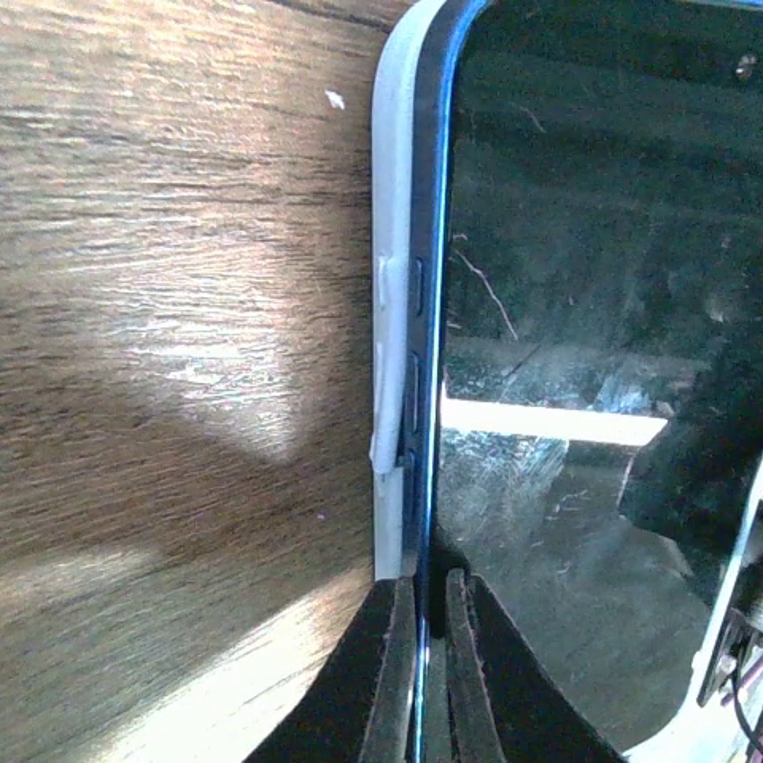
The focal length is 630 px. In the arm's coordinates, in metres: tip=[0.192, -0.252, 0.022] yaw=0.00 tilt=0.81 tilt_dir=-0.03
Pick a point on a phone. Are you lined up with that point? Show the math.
Phone: pixel (608, 178)
Going straight down, the gripper lands at: (416, 604)
Offset right in the picture: about 0.030 m
Offset up in the picture: about 0.061 m
Picture right, in the arm's axes = (cos(yaw), sin(yaw)) = (cos(0.00), sin(0.00)) = (1.000, 0.000)
Picture up, in the arm's axes = (-sin(yaw), cos(yaw)) = (0.000, 1.000)
Move = offset right * picture right + offset up * picture up = 0.030 * (1.000, 0.000) + 0.061 * (0.000, 1.000) = (0.030, 0.061) m
Target = tip + move = (0.192, -0.252) + (0.030, 0.061) = (0.222, -0.191) m
Length of the move = sqrt(0.030^2 + 0.061^2) = 0.068 m
Lined up (within 0.02 m)? 0.068 >= 0.02, so no
